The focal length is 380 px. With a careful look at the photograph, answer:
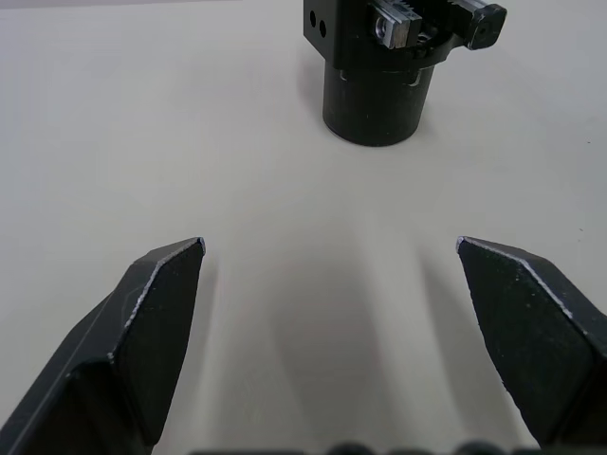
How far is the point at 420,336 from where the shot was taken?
111 millimetres

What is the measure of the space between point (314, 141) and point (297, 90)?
0.149ft

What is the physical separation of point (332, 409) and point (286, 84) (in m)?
0.17

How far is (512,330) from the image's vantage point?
0.247 feet

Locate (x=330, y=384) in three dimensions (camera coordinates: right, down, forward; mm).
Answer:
(8, 44, 103)

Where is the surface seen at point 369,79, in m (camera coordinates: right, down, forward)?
(0.026, -0.056, 0.145)

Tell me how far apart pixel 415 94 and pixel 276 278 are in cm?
9.6

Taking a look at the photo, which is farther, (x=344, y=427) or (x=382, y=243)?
(x=382, y=243)

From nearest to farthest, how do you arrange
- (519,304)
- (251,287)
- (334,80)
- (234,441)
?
(519,304) < (234,441) < (251,287) < (334,80)

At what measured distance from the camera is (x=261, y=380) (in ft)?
0.34

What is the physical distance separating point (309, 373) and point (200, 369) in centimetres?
3.1

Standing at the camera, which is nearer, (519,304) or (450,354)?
(519,304)

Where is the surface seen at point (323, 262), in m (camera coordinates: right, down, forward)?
(0.007, 0.013, 0.128)

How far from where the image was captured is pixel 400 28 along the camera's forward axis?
0.12 meters

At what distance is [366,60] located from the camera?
0.14 metres

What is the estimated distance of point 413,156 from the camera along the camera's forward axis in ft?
0.53

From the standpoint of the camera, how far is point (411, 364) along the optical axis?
0.348ft

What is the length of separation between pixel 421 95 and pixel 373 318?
0.10 metres

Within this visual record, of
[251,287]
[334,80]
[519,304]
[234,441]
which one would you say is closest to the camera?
[519,304]

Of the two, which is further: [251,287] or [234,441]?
[251,287]

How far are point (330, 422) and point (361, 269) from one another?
0.05 m

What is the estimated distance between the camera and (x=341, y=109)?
164 millimetres

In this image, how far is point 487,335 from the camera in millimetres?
85
